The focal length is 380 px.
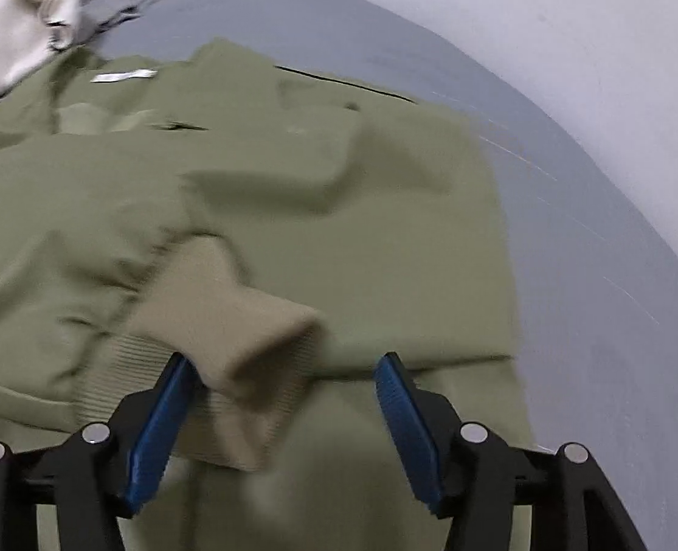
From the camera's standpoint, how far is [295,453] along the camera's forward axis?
0.132 metres

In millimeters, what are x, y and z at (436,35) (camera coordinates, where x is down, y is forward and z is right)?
(-311, 408, 141)

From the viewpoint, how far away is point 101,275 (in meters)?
0.123

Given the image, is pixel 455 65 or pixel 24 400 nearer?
pixel 24 400

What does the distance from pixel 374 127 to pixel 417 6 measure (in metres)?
0.399

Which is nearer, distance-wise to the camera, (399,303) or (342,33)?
(399,303)

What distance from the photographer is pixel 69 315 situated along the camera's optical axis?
11.2 cm

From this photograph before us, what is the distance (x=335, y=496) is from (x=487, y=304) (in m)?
0.108

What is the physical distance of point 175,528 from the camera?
10.5cm

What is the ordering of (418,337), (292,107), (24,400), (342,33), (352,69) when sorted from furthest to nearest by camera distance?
(342,33) → (352,69) → (292,107) → (418,337) → (24,400)

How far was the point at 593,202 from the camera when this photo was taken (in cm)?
25.7

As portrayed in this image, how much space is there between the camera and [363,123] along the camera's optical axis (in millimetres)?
207

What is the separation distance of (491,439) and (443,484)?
0.016 m

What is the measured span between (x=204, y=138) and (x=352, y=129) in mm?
88

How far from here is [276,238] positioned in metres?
0.193

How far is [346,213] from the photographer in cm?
20.8

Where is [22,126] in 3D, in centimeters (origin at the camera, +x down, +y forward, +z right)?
(-12.2, 20.2, -25.0)
